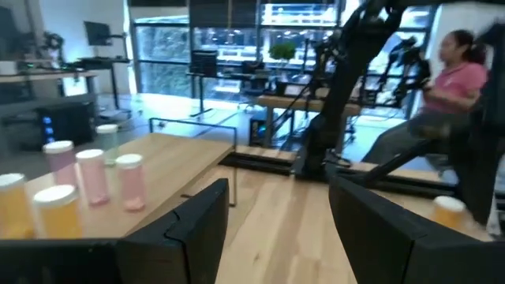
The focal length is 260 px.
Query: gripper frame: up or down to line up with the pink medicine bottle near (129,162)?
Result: down
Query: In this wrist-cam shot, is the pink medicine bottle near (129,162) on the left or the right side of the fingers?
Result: left
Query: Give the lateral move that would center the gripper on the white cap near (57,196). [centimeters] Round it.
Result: left 17
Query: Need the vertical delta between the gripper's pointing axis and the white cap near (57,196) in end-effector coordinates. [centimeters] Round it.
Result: down 5
